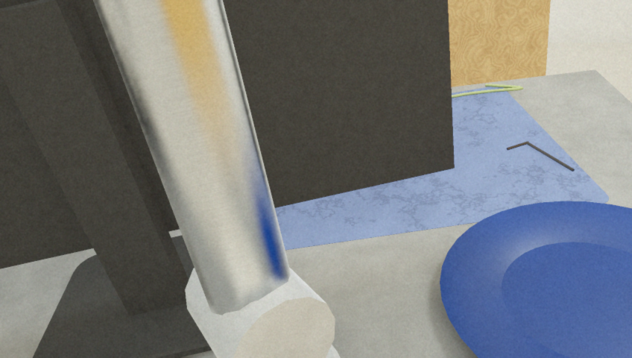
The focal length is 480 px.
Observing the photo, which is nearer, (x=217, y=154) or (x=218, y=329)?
(x=217, y=154)

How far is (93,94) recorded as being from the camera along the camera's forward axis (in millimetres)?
339

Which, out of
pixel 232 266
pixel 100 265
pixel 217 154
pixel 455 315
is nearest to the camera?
pixel 217 154

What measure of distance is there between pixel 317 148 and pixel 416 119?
8.8 centimetres

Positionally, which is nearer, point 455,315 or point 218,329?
point 218,329

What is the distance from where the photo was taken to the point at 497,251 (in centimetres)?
42.9

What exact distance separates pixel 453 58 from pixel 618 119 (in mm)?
497

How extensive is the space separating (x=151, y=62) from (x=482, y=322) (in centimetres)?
30.0

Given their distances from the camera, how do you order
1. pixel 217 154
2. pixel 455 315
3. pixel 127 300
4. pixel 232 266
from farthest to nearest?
1. pixel 127 300
2. pixel 455 315
3. pixel 232 266
4. pixel 217 154

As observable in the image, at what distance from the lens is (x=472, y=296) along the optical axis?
0.39 m

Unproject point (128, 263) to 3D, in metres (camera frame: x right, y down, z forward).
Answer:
(-0.161, 0.073, 0.413)

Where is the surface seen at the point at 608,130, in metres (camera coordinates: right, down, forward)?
(0.357, -0.060, 0.587)

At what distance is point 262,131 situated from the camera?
1.302ft

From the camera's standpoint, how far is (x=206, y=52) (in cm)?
19.7

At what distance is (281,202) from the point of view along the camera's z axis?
43.3cm

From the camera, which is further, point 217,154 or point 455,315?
point 455,315

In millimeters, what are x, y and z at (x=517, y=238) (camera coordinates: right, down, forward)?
(184, 54, 439)

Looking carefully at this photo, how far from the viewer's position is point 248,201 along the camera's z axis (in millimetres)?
234

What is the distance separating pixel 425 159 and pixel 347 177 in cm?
7.1

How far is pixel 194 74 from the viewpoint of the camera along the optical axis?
198 mm

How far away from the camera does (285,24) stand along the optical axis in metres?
0.36

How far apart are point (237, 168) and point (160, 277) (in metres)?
0.24

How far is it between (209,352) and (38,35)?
0.887 feet
